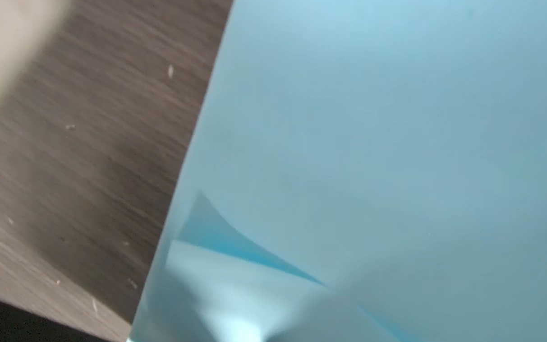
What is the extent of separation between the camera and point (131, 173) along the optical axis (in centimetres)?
9.4

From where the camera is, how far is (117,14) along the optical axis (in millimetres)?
83

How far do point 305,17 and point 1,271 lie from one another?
0.527ft

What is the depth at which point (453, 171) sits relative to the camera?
0.063 m

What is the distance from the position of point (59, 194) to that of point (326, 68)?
10.0cm

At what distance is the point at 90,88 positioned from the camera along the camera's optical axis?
92mm

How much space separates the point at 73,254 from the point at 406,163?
4.66 inches

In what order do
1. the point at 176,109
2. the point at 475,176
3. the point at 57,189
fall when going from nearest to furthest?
the point at 475,176, the point at 176,109, the point at 57,189

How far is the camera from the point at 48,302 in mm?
126

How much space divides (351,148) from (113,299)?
0.102 meters

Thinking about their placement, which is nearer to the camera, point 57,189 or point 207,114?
point 207,114

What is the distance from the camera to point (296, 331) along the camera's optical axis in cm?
8.5

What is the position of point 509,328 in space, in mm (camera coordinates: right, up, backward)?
(54, -34, -67)

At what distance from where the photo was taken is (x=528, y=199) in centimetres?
6.0

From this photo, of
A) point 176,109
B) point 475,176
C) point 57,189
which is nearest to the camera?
point 475,176

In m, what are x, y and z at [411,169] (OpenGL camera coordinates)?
(0.030, 0.000, -0.065)

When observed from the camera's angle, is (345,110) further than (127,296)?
No

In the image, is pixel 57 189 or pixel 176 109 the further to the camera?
pixel 57 189

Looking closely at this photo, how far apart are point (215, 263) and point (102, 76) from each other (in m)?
0.061

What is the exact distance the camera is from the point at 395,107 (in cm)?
6.4

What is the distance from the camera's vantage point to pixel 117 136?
9.3 cm

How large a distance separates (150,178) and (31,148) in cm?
5.0

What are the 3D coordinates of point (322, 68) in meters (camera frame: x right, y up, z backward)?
(0.011, 0.021, -0.067)
